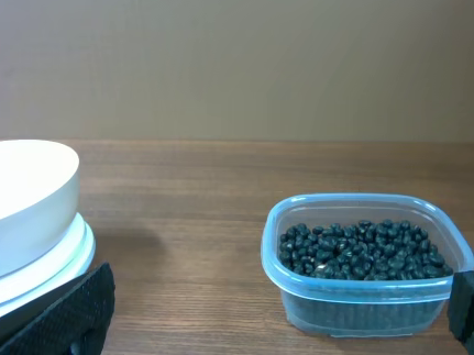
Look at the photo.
What's the approach-axis offset to the bowl seen at (9, 184) from the fingertips? Answer: ~252 mm
Could you tell me how far to the left or right the bowl seen at (9, 184) is from the fingers? Answer: 295 mm left
